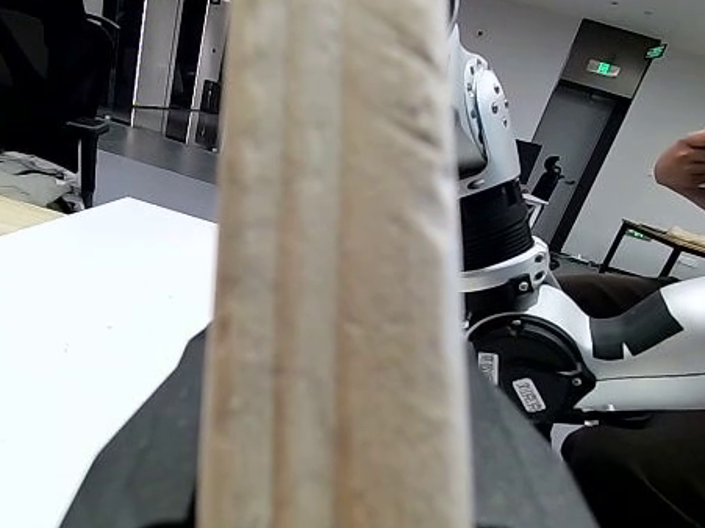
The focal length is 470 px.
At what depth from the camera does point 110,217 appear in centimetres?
87.4

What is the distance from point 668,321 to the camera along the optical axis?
26.9 centimetres

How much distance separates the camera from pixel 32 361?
0.432 meters

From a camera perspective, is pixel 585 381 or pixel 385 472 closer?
pixel 385 472

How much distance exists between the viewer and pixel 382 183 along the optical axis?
5.6 cm

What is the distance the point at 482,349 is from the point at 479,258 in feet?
0.174

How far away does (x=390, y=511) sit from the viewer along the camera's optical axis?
48 millimetres

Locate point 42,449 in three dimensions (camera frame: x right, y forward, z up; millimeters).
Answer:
(-236, 340, -141)

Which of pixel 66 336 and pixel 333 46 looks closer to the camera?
pixel 333 46

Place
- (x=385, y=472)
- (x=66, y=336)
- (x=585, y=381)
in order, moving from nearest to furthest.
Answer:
(x=385, y=472)
(x=585, y=381)
(x=66, y=336)

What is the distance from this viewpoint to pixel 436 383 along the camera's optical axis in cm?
5.2

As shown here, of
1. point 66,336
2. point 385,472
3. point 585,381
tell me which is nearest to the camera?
point 385,472

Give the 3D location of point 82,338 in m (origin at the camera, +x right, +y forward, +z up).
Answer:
(-0.289, 0.489, -0.079)

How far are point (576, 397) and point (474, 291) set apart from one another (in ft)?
0.275

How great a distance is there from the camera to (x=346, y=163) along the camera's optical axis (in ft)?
0.185

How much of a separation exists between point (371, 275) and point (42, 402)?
1.455 feet

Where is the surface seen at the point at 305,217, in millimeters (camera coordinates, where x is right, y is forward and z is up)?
(-5, 55, 5)

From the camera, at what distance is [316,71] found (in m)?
0.058

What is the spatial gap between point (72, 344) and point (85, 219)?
42.9 cm

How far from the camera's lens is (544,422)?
0.908 feet

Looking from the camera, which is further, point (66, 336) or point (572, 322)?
point (66, 336)

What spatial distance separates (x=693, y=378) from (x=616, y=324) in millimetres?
46

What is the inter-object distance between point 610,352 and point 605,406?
0.032 metres
